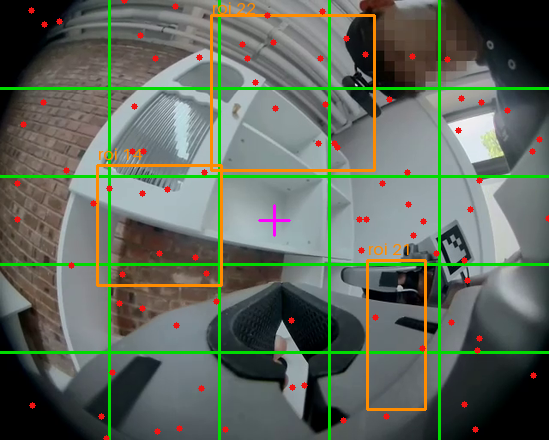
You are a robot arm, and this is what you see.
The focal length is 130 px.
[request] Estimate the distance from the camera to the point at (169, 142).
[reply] Its depth is about 201 mm.
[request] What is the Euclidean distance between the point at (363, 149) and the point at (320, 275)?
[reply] The distance is about 1234 mm.
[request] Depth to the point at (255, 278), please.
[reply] The depth is 601 mm.
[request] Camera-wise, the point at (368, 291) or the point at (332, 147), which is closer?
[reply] That's the point at (368, 291).
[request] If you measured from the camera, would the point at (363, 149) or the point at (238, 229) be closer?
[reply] That's the point at (238, 229).
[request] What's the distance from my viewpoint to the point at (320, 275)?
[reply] Depth: 441 mm.
